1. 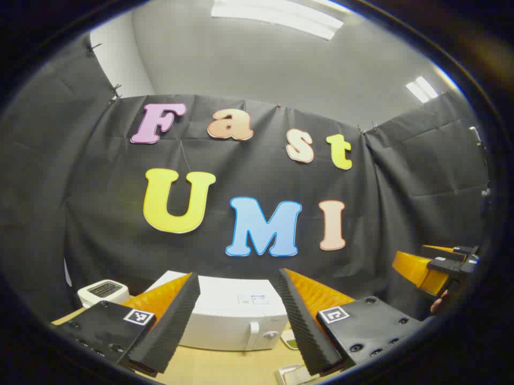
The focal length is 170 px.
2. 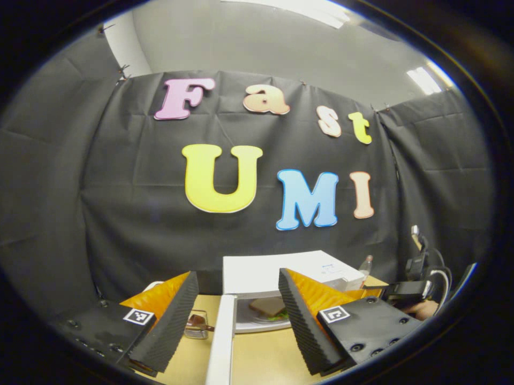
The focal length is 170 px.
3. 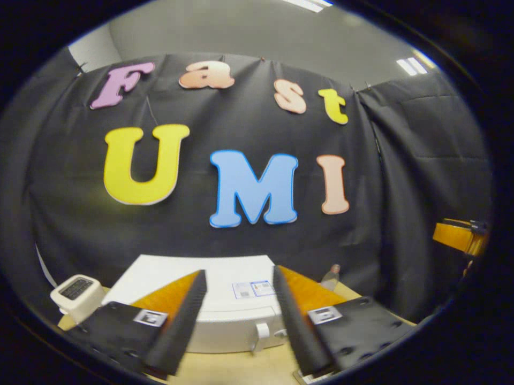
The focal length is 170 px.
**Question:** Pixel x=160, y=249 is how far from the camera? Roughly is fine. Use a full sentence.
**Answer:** The estimated depth of pixel x=160, y=249 from the camera is 494 mm.

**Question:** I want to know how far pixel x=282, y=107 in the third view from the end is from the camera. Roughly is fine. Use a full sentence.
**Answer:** Measured from the camera, pixel x=282, y=107 in the third view from the end is 1034 mm away.

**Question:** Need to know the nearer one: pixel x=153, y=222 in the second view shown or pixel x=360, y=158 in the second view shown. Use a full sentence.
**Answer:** Between pixel x=153, y=222 in the second view shown and pixel x=360, y=158 in the second view shown, the one closer to the camera is pixel x=153, y=222 in the second view shown.

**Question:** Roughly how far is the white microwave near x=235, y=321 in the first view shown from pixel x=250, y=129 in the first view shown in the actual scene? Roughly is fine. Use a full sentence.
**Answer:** The straight-line distance between the white microwave near x=235, y=321 in the first view shown and pixel x=250, y=129 in the first view shown is 976 mm.

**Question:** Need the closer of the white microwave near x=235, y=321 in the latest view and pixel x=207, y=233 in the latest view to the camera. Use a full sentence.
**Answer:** When the white microwave near x=235, y=321 in the latest view and pixel x=207, y=233 in the latest view are compared by distance to the camera, the closer is the white microwave near x=235, y=321 in the latest view.

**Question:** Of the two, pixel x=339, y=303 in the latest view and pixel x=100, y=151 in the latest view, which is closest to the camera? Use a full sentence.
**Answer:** From the camera's viewpoint, the closer of pixel x=339, y=303 in the latest view and pixel x=100, y=151 in the latest view is pixel x=339, y=303 in the latest view.

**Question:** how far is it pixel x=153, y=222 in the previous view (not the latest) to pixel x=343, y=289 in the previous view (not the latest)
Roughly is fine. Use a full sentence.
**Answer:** From pixel x=153, y=222 in the previous view (not the latest) to pixel x=343, y=289 in the previous view (not the latest) it is 748 mm.

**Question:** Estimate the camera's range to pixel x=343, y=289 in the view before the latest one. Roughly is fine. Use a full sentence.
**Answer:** Looking through the camera, pixel x=343, y=289 in the view before the latest one is about 398 mm away.

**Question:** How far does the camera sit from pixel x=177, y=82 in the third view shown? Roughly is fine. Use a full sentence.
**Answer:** Looking through the camera, pixel x=177, y=82 in the third view shown is about 546 mm away.

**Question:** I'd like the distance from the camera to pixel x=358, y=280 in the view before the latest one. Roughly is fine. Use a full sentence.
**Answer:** Pixel x=358, y=280 in the view before the latest one lies at roughly 391 mm from the camera.

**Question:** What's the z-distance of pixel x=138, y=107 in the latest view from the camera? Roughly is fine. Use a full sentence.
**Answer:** Pixel x=138, y=107 in the latest view lies at roughly 494 mm from the camera.

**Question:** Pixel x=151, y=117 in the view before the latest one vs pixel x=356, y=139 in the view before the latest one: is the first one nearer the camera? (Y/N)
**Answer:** Y

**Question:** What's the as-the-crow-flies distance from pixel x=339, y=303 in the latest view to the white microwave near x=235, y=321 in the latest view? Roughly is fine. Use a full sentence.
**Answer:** A straight line from pixel x=339, y=303 in the latest view to the white microwave near x=235, y=321 in the latest view would be 252 mm long.

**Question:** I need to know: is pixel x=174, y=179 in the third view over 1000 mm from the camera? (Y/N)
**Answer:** N

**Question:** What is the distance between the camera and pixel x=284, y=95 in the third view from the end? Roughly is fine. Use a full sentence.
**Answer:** Along the camera's viewing axis, pixel x=284, y=95 in the third view from the end is 2041 mm out.

